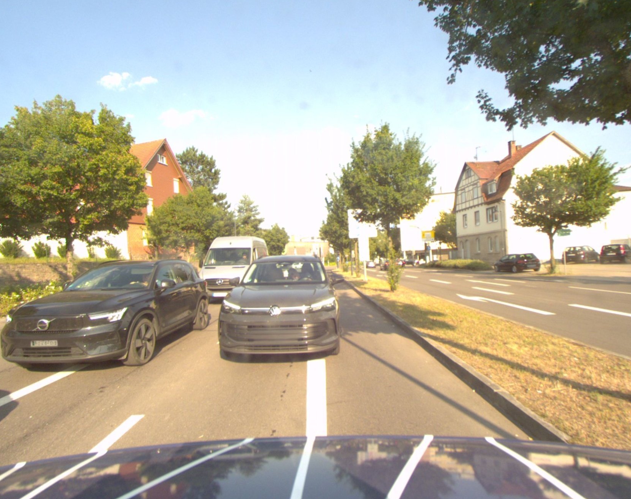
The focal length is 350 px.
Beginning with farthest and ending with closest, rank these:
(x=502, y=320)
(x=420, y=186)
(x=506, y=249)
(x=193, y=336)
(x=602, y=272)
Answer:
(x=506, y=249) → (x=602, y=272) → (x=420, y=186) → (x=502, y=320) → (x=193, y=336)

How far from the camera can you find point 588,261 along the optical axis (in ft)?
94.5

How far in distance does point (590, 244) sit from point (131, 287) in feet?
128

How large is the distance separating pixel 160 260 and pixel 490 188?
110ft

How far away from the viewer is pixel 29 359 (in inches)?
171

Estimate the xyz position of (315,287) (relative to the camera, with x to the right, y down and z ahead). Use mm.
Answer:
(-4, 778, 7050)

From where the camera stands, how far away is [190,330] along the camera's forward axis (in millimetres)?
7454

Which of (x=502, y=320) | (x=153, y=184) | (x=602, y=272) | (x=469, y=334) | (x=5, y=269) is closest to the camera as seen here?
(x=469, y=334)

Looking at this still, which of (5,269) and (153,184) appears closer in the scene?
(5,269)

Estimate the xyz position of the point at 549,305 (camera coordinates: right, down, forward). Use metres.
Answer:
(7.14, 1.72, 10.59)

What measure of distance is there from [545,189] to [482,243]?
16612 mm

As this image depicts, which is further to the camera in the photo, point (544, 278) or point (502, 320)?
point (544, 278)

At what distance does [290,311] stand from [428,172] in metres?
10.1

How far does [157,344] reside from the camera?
5.77 meters

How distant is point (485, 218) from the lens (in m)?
37.0

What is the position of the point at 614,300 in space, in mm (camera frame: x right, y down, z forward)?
(9785, 1664, 11393)

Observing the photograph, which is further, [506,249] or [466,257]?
[466,257]

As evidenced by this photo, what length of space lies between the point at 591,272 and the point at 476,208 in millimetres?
17254

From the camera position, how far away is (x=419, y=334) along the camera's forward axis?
22.0 feet

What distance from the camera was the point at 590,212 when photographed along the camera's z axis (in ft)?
64.7

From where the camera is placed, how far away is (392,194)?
11703 mm

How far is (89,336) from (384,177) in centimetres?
962

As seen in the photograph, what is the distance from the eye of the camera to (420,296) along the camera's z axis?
1293 centimetres
